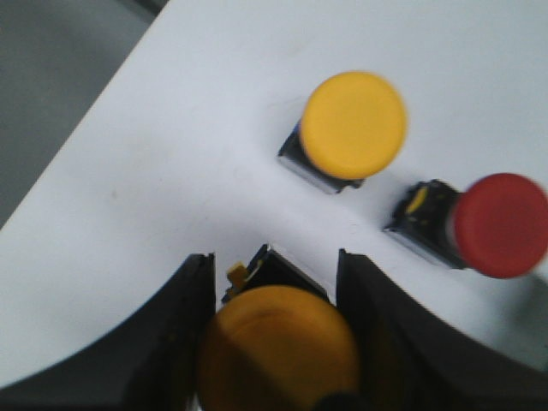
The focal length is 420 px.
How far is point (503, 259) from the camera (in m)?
0.147
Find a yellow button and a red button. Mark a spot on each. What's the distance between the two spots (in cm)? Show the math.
Yellow button: at (278, 342), depth ≈ 9.7 cm
Red button: at (497, 224), depth ≈ 14.7 cm
Difference across the image ≈ 7.9 cm
Depth difference = 14.7 - 9.7 = 5.0 cm
Straight-line distance = sqrt(difference across the image^2 + depth difference^2) = sqrt(7.9^2 + 5.0^2) = 9.3 cm
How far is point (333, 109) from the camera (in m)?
0.144
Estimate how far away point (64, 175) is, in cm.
20.8
